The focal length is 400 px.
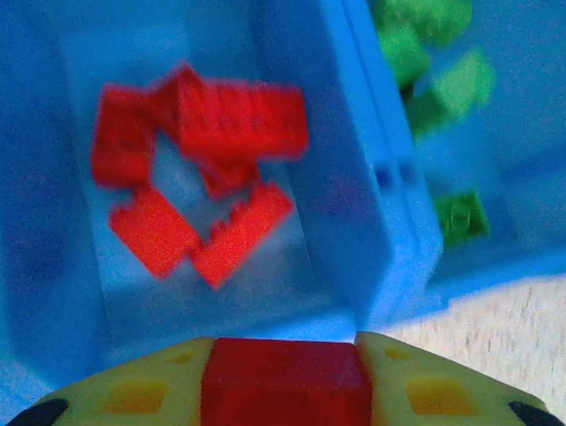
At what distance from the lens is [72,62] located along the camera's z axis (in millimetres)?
251

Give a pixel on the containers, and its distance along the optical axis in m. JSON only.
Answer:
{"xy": [386, 243], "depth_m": 0.150}

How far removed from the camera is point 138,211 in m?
0.209

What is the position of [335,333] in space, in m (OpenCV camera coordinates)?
(0.025, 0.059, 0.195)

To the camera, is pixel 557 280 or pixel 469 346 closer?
pixel 469 346

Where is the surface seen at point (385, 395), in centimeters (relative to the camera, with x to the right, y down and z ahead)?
(1.6, 2.9, 6.4)

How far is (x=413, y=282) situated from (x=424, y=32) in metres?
0.202

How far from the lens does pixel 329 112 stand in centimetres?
17.7

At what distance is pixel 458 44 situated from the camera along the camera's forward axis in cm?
29.7

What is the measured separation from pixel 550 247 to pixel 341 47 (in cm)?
17.9

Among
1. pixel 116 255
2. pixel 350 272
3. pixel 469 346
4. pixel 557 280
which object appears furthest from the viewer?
pixel 557 280

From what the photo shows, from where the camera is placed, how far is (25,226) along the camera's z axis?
5.88 inches

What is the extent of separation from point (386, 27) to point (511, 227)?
16.7 centimetres

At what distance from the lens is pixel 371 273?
169 mm

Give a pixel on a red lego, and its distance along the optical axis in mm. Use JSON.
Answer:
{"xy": [288, 405], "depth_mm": 65}

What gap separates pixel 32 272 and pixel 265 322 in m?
0.107

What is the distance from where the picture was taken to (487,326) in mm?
269

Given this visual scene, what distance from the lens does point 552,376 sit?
0.888ft

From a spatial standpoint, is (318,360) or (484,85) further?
(484,85)
